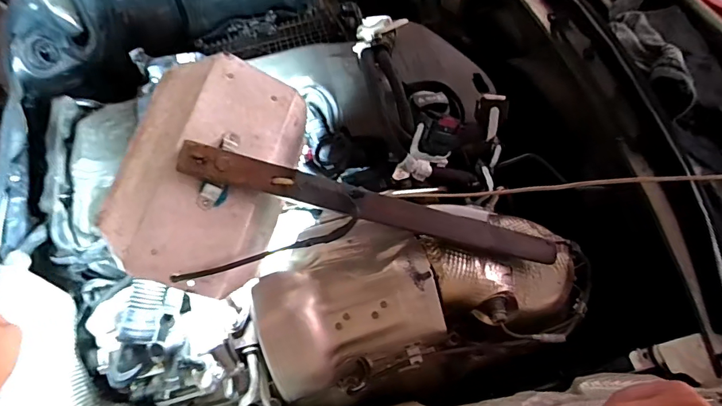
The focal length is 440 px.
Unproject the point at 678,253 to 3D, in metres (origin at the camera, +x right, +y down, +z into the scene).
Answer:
(0.419, 0.067, 0.581)

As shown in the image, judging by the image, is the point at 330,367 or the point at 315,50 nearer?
the point at 330,367

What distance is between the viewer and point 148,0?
80.7 cm

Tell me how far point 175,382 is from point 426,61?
518 millimetres

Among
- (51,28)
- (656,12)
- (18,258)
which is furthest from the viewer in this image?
(656,12)

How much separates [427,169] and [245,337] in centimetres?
28.5

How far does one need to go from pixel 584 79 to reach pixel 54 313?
2.641 feet

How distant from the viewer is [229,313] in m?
0.484

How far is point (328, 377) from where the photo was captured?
478 mm

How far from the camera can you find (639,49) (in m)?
0.679

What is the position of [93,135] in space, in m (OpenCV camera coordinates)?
(-0.356, -0.091, 0.585)

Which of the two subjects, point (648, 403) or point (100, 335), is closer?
point (648, 403)

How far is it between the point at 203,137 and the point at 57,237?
24.4cm

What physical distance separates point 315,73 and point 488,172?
262 millimetres

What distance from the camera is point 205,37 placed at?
84.6cm

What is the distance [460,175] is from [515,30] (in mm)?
502

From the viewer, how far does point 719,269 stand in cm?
51.0

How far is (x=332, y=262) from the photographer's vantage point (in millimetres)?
496

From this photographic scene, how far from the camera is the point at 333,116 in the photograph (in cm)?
55.9

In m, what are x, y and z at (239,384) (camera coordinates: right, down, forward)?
(-0.139, 0.209, 0.504)

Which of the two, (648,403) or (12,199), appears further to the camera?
(12,199)

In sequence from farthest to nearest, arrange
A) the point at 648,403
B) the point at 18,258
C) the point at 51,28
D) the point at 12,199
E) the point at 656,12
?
the point at 656,12 > the point at 51,28 > the point at 12,199 > the point at 18,258 > the point at 648,403

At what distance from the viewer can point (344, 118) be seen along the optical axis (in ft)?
1.802
